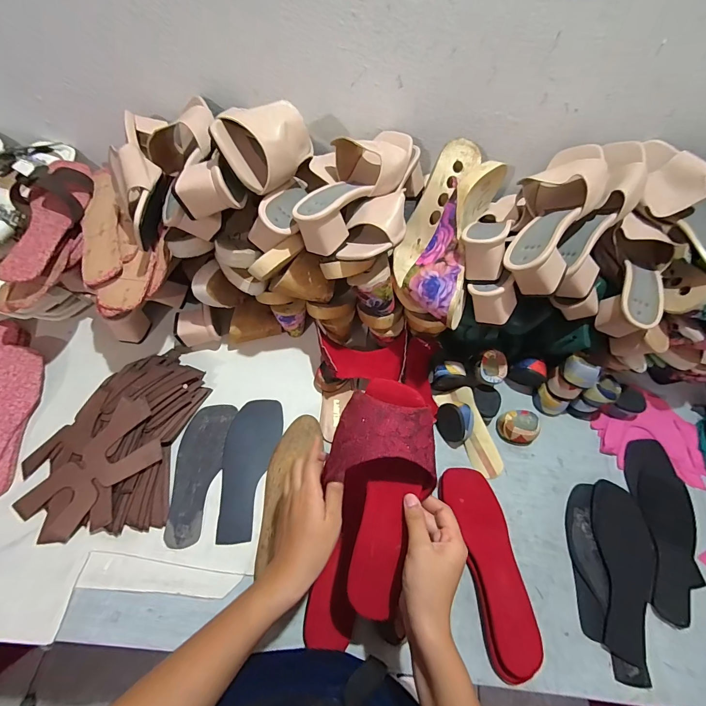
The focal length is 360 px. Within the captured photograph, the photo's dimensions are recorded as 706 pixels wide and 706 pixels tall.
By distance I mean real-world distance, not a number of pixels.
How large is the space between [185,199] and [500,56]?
1.459 ft

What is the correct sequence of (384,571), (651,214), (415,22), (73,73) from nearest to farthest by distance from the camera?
(384,571), (415,22), (651,214), (73,73)

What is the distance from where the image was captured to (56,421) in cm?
54.9

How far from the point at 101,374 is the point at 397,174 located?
22.34 inches

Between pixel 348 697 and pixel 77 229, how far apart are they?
686 mm

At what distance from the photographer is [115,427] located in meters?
0.503

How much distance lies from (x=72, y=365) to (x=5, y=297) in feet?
0.450

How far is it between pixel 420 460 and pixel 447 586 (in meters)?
0.110

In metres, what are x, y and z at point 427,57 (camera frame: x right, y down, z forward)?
(0.100, -0.395, 0.475)

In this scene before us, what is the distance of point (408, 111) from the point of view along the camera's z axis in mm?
533

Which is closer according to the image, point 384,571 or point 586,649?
point 384,571

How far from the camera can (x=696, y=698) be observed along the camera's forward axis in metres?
0.442

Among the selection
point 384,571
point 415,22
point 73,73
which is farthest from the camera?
point 73,73

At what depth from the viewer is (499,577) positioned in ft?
1.517

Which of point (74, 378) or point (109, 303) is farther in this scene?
point (74, 378)

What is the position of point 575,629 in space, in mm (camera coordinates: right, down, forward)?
(293, 365, 470)

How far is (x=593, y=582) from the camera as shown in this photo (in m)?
0.495

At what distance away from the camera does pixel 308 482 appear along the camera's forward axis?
0.376 meters

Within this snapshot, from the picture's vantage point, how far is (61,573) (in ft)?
1.498

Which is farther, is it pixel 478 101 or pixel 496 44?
pixel 478 101

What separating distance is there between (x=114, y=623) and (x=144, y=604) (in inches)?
1.38

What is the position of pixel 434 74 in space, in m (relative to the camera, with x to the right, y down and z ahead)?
(0.112, -0.386, 0.493)

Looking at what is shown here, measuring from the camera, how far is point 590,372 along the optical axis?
0.549 meters
